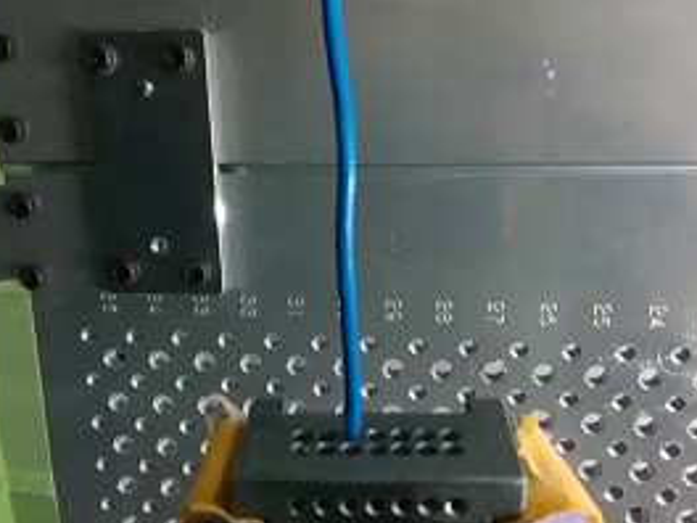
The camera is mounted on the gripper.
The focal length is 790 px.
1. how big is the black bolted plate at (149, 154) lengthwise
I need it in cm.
My estimate is 9.7 cm.
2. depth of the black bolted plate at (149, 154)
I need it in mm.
Roughly 307 mm.
